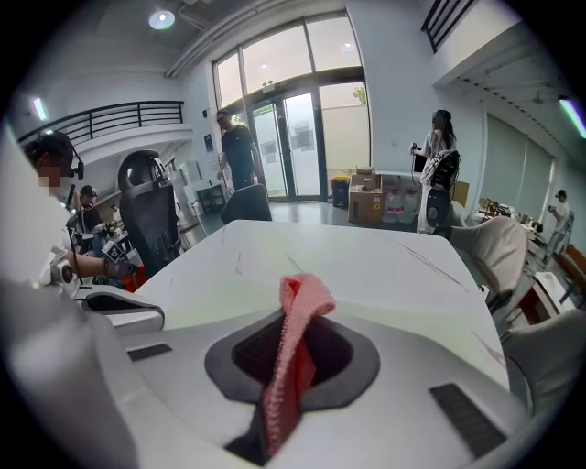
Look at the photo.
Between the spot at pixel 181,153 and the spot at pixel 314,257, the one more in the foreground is the spot at pixel 314,257.
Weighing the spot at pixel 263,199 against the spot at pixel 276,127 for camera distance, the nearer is the spot at pixel 263,199.
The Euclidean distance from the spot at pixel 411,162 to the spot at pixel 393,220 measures 116 cm.
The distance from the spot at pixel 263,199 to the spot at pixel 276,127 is 258 cm.
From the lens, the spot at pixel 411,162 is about 182 cm away.
